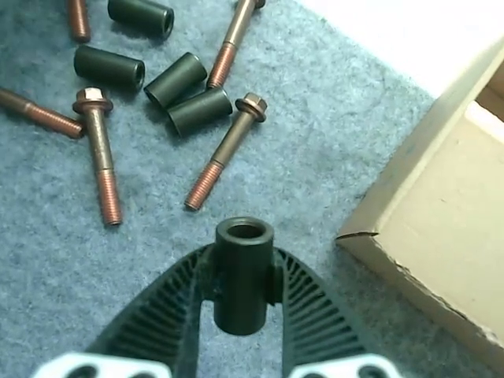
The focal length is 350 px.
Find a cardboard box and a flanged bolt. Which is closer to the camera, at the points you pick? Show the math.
Cardboard box: pixel (426, 227), depth ≈ 21.5 cm
Flanged bolt: pixel (91, 104), depth ≈ 19.3 cm
Compare the depths: 19.3 < 21.5
Answer: flanged bolt
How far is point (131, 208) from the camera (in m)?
0.197
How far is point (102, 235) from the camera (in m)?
0.193
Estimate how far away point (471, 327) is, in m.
0.160
